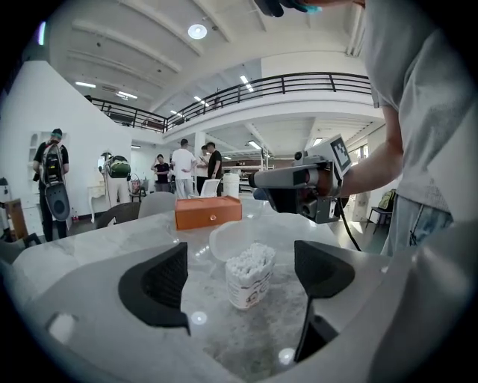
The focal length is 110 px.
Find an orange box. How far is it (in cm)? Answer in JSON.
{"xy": [195, 213], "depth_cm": 34.3}
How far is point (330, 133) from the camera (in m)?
3.17
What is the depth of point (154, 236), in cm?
27.3
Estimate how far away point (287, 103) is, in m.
2.08
